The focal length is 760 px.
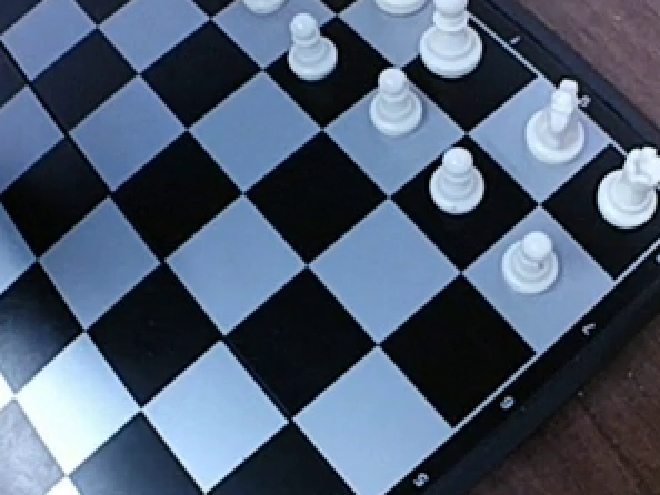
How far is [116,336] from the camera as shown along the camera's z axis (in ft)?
0.73

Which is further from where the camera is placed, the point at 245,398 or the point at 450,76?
the point at 450,76

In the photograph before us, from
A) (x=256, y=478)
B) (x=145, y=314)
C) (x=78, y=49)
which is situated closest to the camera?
(x=256, y=478)

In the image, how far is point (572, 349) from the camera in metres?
0.20

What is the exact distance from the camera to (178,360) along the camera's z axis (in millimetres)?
216

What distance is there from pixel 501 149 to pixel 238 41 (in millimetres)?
96

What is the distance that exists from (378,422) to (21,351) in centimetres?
11.5

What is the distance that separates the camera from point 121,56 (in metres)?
0.26

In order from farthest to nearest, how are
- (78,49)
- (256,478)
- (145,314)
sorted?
(78,49) > (145,314) > (256,478)

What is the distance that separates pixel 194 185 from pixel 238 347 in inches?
2.14

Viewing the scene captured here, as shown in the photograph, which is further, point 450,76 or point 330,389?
point 450,76

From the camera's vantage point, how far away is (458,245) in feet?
0.71

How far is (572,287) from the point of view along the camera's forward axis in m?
0.21

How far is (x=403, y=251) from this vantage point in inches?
8.55

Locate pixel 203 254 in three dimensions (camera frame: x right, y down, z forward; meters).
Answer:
(-0.038, 0.002, 0.226)

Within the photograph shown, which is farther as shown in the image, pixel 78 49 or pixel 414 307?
pixel 78 49

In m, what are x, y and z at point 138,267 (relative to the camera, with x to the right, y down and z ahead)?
(-0.059, 0.006, 0.228)

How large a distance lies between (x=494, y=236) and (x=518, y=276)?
0.01 m

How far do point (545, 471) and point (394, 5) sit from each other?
0.15m

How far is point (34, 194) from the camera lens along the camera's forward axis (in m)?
0.24

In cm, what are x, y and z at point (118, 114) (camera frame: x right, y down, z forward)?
(-7.2, -4.6, 24.9)

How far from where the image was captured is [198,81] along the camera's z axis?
0.25 m

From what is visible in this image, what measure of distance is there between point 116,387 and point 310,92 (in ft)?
0.36
